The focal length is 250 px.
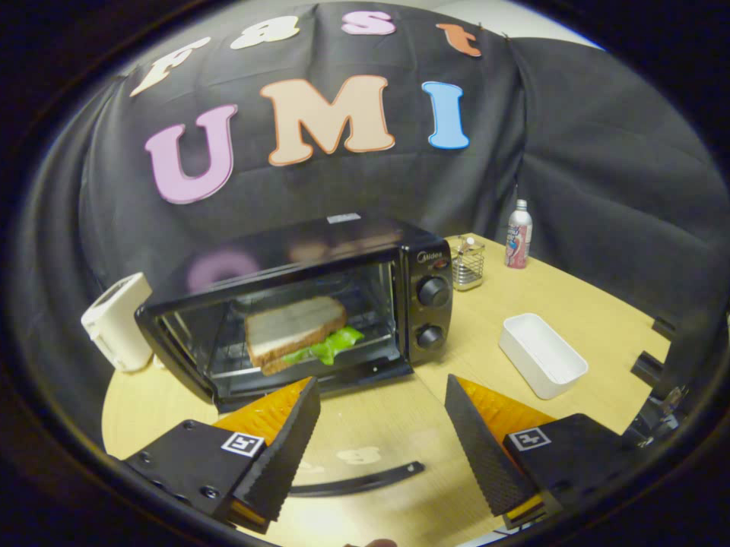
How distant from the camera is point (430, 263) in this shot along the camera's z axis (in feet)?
0.719

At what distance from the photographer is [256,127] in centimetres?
48.8

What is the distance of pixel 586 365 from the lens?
0.175m

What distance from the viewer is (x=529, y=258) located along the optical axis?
0.569 m

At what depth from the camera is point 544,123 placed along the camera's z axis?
0.594m

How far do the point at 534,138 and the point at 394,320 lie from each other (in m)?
1.031

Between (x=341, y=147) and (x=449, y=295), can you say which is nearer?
(x=449, y=295)

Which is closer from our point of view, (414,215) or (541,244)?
(414,215)

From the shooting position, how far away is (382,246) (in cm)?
21.7

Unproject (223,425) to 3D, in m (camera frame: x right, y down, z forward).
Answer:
(-0.063, 0.073, 0.073)

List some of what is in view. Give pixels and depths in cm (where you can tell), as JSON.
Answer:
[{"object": "bottle", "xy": [518, 234], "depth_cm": 47.1}, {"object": "wire holder", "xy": [468, 262]}, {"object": "dark curved strip", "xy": [356, 481]}, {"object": "round wooden table", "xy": [576, 304], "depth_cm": 36.8}, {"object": "black toaster oven", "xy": [318, 304], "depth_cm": 27.1}, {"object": "white pop-up toaster", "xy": [116, 319]}]

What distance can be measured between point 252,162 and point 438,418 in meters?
0.700

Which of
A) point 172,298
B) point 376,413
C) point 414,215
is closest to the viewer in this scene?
point 172,298

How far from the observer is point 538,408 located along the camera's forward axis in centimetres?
19.2

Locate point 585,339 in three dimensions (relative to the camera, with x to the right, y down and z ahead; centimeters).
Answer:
(36.4, 12.3, 27.6)

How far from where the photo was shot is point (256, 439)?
0.064m

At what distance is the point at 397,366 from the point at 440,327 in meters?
0.070

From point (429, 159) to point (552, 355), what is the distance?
667 mm
